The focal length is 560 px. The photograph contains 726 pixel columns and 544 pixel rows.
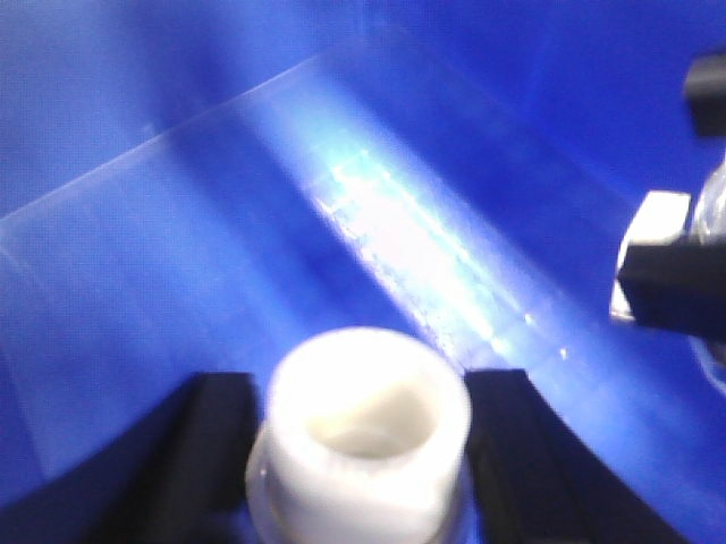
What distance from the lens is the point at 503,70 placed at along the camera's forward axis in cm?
37.0

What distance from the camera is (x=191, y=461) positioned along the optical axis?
0.087 m

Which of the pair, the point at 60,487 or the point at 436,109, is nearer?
the point at 60,487

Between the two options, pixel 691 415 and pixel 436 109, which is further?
pixel 436 109

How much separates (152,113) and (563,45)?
237 mm

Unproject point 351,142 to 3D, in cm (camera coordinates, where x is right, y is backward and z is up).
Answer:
(0.1, -37.7, 7.1)

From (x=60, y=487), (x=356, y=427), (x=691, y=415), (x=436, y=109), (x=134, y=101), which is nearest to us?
(x=60, y=487)

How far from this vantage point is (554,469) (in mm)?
79

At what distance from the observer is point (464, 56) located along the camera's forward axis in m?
0.384

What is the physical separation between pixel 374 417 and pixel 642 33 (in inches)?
9.90

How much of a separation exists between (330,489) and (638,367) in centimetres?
24.8

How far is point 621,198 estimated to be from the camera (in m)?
0.335

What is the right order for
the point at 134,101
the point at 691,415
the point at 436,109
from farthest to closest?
the point at 436,109
the point at 134,101
the point at 691,415

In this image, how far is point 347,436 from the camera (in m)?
0.108

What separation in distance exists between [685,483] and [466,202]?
178 millimetres

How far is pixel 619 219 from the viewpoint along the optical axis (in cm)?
32.9

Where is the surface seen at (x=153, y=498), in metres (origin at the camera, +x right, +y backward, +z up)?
(-0.027, -0.079, -0.035)

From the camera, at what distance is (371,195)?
1.163 feet

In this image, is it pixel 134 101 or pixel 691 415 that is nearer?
pixel 691 415

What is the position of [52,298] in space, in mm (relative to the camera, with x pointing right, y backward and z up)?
(-170, -324, -29)

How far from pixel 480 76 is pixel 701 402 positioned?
23.5 cm

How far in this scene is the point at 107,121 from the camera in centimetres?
31.3

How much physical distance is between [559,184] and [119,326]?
271 mm
